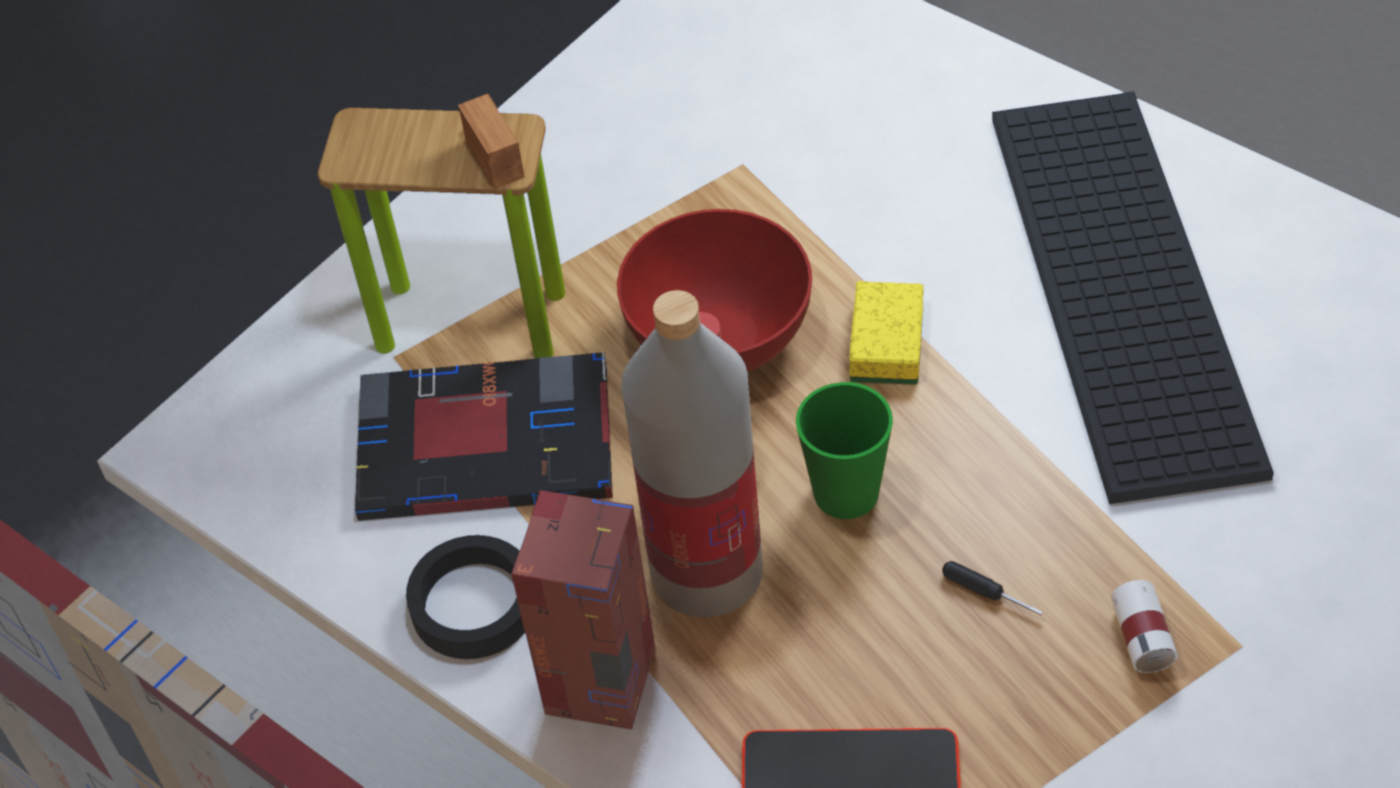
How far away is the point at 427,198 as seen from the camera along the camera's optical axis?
6.571 ft

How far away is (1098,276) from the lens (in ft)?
6.13

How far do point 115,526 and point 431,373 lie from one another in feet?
3.00

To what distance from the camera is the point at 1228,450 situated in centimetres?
174.8

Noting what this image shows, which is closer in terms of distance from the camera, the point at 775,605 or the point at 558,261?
the point at 775,605

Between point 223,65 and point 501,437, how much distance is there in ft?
4.86

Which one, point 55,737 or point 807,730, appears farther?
point 807,730

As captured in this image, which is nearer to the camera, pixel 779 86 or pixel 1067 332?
pixel 1067 332

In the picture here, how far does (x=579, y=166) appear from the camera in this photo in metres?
2.02

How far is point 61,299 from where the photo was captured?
285.7 centimetres

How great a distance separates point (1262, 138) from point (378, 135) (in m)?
1.50

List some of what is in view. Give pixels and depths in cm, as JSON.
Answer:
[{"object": "keyboard", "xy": [1128, 301], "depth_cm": 185.0}, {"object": "block", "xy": [491, 141], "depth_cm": 169.2}]

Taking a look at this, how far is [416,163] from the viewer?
5.698 ft

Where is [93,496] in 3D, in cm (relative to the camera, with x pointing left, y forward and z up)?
(72.1, 265.4, -12.2)

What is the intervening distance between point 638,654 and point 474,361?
0.36 metres

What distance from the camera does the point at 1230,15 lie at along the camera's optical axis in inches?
119.55

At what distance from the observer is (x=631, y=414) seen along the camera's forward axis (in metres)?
1.54

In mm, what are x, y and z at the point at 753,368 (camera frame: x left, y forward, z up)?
(-43, 1812, 21)
